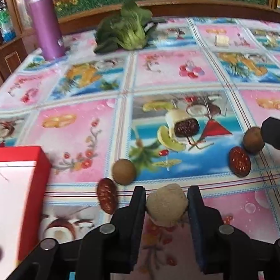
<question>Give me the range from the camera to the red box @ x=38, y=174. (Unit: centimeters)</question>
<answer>Roughly 15.6 centimeters from the viewpoint.</answer>
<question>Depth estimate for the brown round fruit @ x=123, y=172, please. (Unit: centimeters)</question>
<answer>Close to 16.0 centimeters.</answer>
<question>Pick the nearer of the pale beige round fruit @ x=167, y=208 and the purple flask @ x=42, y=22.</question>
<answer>That's the pale beige round fruit.</answer>
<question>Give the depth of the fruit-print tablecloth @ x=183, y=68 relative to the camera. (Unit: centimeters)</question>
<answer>Estimated at 30.5 centimeters.</answer>
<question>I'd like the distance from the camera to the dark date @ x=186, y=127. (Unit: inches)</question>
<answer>I'd estimate 7.8 inches.</answer>
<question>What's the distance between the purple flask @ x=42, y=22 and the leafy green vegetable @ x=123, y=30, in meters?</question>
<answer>I'd say 0.211 meters.</answer>
